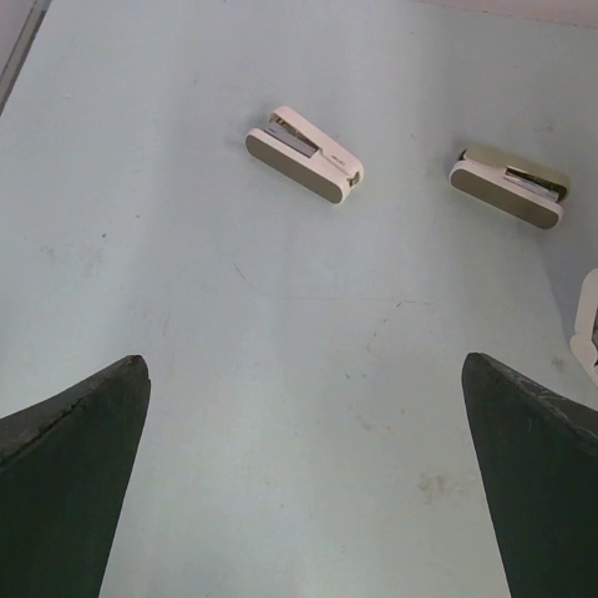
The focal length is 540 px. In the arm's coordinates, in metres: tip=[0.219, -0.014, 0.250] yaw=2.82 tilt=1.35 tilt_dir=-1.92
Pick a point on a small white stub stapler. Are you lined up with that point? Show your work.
Small white stub stapler: pixel (289, 143)
Going straight down, the gripper lands at: (277, 484)
Offset right in the image ≈ 0.003 m
Offset up in the image ≈ 0.283 m
Image right, in the arm's axes = (cos(yaw), sin(yaw)) = (cos(2.82), sin(2.82)) = (-0.949, 0.316)
Image up, in the arm's axes = (-sin(yaw), cos(yaw)) = (-0.316, -0.949)
Move = offset right · image right + offset up · image up = 0.003 · (-0.949, 0.316) + 0.283 · (-0.316, -0.949) = (-0.092, -0.268) m
Goal = tip + move = (0.219, -0.014) + (-0.092, -0.268) = (0.127, -0.282) m
Length of the move = √((-0.092)² + (-0.268)²) = 0.283 m
Lined up (within 0.02 m)? 0.283 ≥ 0.02, so no
